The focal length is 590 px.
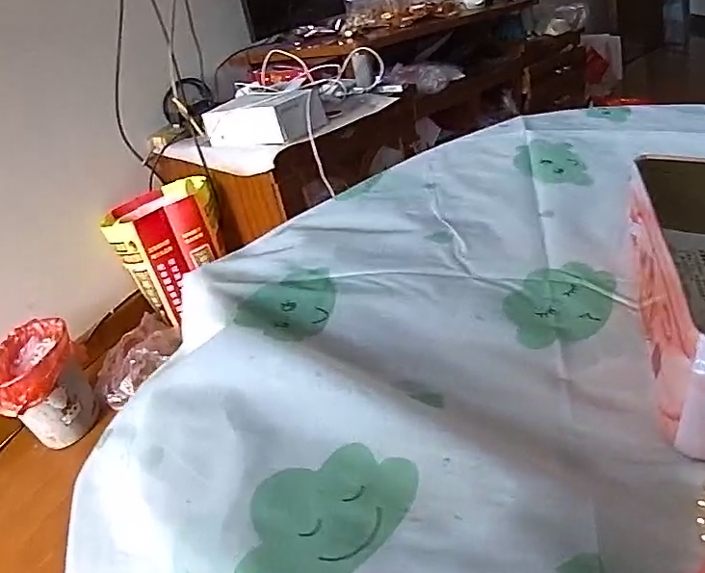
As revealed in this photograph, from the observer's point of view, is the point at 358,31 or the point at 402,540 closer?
the point at 402,540

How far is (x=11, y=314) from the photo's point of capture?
127.3 cm

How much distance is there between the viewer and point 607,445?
0.574 ft

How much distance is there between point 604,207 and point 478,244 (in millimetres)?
81

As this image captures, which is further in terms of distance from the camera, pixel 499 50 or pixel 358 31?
pixel 499 50

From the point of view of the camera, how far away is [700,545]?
136 millimetres

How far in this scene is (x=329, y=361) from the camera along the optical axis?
0.731ft

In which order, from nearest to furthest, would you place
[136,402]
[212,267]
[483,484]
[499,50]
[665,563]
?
1. [665,563]
2. [483,484]
3. [136,402]
4. [212,267]
5. [499,50]

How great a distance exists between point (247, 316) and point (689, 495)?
18.9 cm

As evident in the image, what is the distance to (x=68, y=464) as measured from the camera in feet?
3.81

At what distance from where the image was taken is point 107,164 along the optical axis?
136.1 centimetres

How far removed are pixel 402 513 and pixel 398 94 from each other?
1.26 m

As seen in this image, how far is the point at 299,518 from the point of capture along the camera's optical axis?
6.53 inches

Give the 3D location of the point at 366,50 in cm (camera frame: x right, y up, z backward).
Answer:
(1.7, 54.5, -128.4)

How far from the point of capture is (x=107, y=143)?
1347mm

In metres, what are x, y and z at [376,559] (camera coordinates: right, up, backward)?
(0.005, -0.073, -0.148)

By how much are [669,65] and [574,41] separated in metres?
1.70

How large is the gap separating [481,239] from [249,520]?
0.603 feet

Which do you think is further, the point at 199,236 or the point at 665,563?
the point at 199,236

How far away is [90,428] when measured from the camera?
120.8 cm

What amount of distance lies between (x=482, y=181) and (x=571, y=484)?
0.736 ft

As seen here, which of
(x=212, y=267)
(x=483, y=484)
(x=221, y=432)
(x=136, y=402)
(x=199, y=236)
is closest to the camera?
(x=483, y=484)

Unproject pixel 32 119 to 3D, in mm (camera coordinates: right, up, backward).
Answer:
(-735, 427, -1198)
